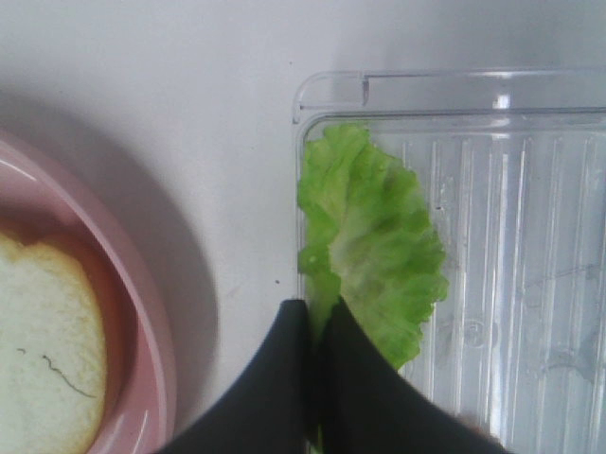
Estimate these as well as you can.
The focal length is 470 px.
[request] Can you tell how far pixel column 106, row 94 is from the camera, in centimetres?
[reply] 18.3 cm
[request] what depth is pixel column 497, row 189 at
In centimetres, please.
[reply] 18.1 cm
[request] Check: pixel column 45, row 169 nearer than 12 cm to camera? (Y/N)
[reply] N
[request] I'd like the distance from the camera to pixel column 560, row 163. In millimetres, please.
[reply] 179 mm
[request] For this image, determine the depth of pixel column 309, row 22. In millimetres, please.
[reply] 177 mm
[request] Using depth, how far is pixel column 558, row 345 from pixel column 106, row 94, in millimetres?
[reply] 202 mm
